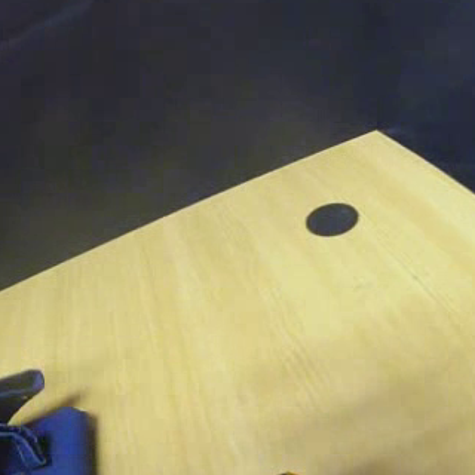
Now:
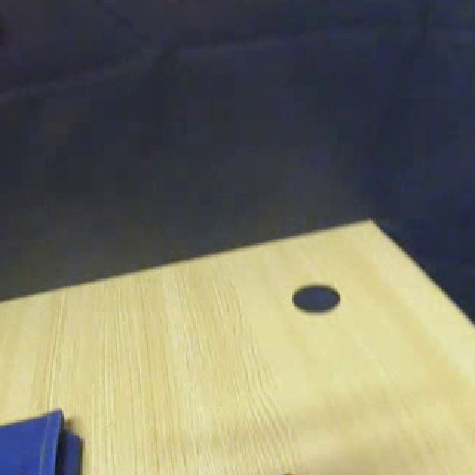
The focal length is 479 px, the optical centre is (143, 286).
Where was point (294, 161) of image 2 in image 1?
[273, 79]
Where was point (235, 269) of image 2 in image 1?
[240, 205]
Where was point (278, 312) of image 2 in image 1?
[293, 242]
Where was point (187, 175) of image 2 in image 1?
[161, 116]
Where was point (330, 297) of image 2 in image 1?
[347, 216]
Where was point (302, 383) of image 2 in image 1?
[333, 318]
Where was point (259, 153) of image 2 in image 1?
[232, 78]
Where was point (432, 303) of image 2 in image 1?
[461, 208]
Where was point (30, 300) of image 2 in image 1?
[36, 280]
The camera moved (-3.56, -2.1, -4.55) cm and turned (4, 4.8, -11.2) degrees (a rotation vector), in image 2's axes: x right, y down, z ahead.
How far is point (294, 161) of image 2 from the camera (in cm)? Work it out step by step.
Same point in image 1: (273, 79)
Lens distortion: too large to triangulate
Depth: about 51.5 cm
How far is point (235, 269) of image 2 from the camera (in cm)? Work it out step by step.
Same point in image 1: (240, 205)
Lens distortion: too large to triangulate
Depth: about 59.4 cm
